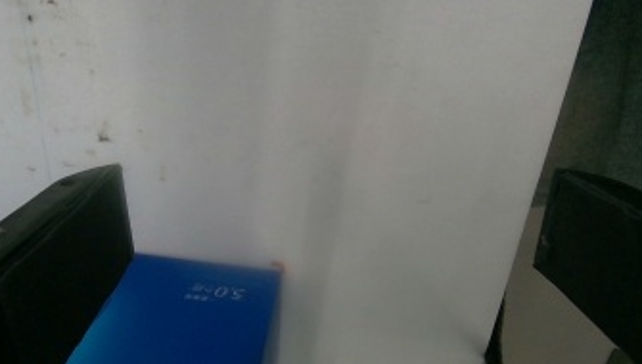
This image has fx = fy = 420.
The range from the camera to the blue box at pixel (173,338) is 21.5 centimeters.
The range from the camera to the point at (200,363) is 20.4 centimeters.
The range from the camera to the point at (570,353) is 110.2 centimeters.
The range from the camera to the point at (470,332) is 29.0 centimeters.
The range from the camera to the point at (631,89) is 36.7 centimeters.
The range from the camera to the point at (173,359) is 20.5 centimeters.
